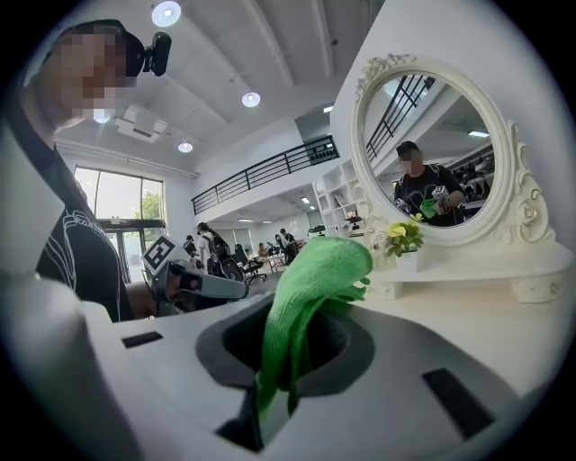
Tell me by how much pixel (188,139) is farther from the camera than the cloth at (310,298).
Approximately 3.74 m.
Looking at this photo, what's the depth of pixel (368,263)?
Approximately 0.08 m.
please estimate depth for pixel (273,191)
Approximately 4.15 m.
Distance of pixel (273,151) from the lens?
Approximately 4.07 m.
